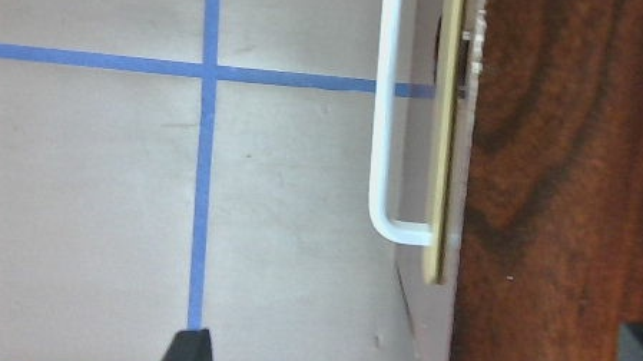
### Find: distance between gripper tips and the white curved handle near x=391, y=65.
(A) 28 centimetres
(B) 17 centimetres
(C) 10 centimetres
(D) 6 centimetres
B

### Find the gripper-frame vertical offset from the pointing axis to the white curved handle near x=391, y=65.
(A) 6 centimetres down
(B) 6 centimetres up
B

